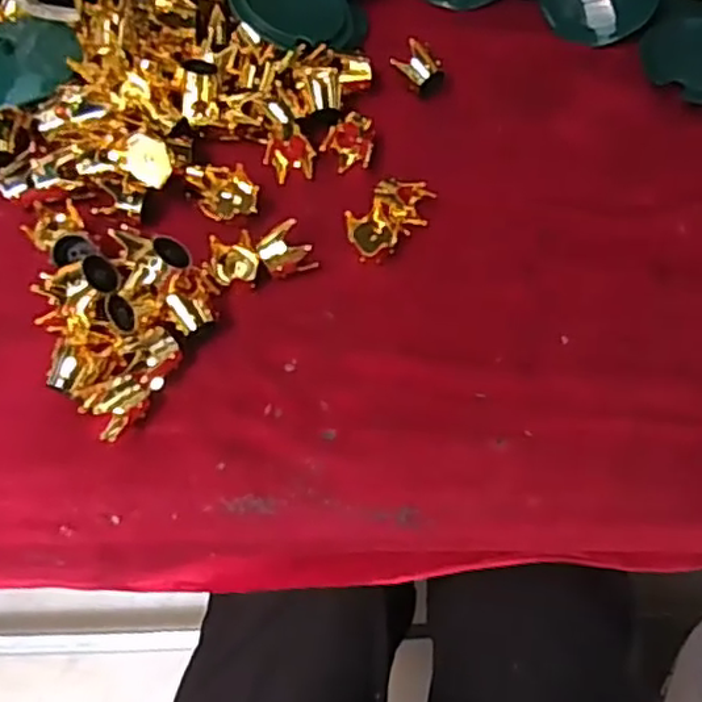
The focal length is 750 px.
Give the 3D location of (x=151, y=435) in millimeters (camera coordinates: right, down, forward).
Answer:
(-95, 41, 368)

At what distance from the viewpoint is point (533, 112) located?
0.44 m

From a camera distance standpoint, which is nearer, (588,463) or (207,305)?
(588,463)

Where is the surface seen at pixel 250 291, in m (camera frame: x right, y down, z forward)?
(-0.052, -0.031, 0.401)

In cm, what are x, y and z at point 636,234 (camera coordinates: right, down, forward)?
(15.8, -6.4, 40.5)

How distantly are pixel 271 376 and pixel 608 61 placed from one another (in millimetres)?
281

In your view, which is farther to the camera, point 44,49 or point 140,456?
point 44,49

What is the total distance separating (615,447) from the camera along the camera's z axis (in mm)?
347

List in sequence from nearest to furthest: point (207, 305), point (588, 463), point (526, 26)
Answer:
point (588, 463) < point (207, 305) < point (526, 26)

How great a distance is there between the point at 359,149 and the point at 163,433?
19.0 cm

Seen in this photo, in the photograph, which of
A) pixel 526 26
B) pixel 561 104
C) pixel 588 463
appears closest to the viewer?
pixel 588 463

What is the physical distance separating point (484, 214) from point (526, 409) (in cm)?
11.8

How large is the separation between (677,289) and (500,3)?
0.24 m

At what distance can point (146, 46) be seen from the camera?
0.45 meters

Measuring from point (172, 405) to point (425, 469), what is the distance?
5.02 inches

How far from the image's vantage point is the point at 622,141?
1.408 ft

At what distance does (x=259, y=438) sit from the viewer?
366 millimetres

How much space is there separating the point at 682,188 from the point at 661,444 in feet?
0.52

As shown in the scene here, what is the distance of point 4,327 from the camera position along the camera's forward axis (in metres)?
0.41

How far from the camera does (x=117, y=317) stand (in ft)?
1.25

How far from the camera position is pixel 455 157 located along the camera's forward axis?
43.1 cm

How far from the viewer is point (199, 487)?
0.36 meters
